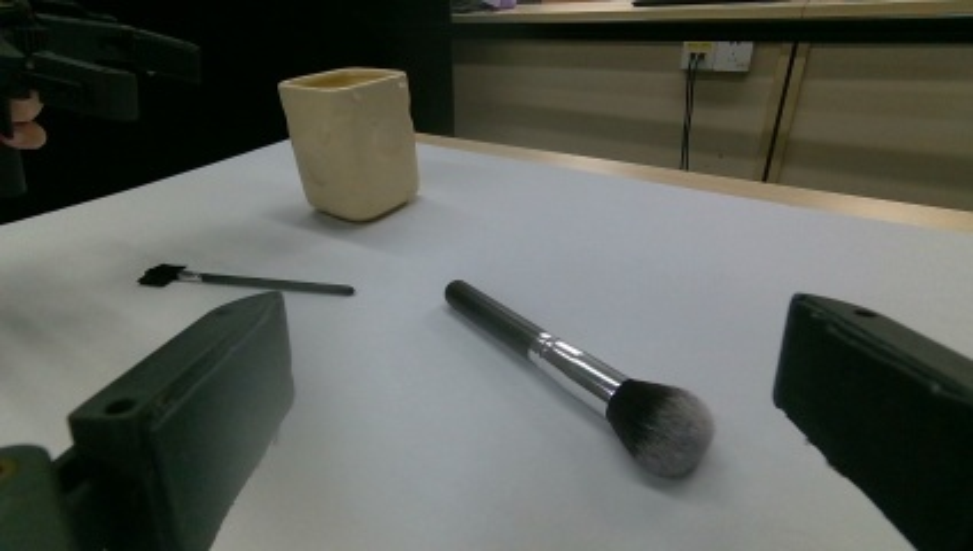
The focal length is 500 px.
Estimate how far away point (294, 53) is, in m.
0.971
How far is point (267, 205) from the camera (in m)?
0.465
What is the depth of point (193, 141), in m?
0.848
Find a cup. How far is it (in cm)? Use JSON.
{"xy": [345, 104], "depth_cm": 36.3}
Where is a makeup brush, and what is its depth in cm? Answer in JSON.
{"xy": [659, 418], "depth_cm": 18.6}
